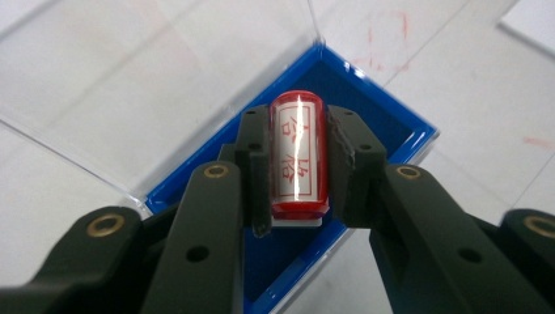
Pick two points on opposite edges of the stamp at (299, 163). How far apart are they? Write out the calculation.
Real span ~ 5.0 cm
Opposite edges: (299, 90), (299, 224)
Span in pixels = 224 - 90 = 134 px
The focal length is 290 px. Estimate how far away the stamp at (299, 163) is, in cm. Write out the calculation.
Distance from the camera = focal length * real span / span in pixels = 290 * 5.0 / 134 = 10.8 cm
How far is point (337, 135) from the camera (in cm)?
9.7
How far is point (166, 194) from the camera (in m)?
0.145
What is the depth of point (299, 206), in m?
0.100
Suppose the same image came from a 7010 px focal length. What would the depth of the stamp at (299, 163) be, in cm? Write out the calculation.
Distance from the camera = focal length * real span / span in pixels = 7010 * 5.0 / 134 = 261.6 cm
